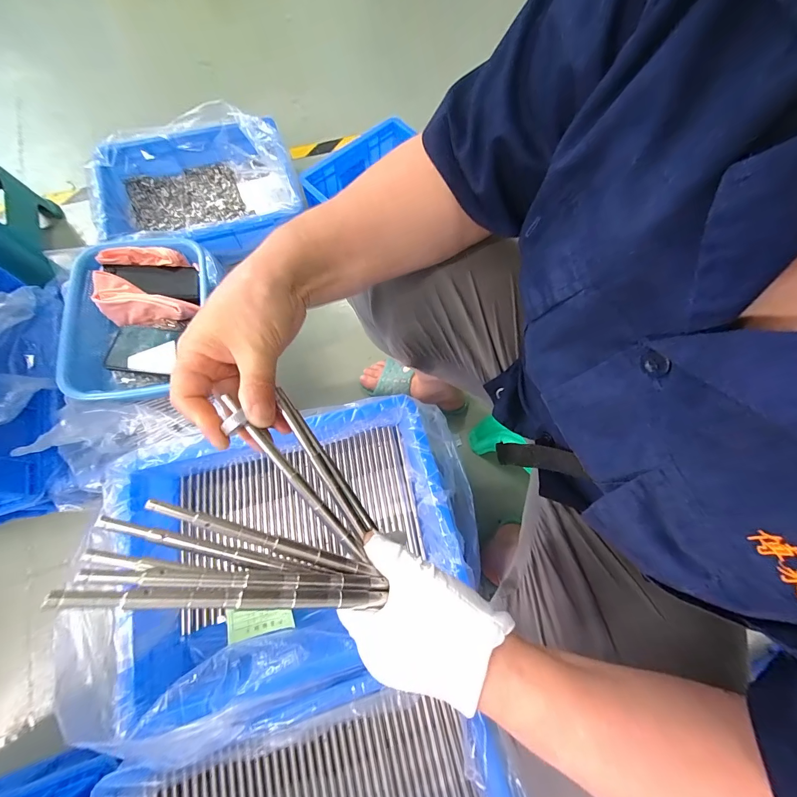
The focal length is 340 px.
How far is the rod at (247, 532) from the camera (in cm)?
19.5
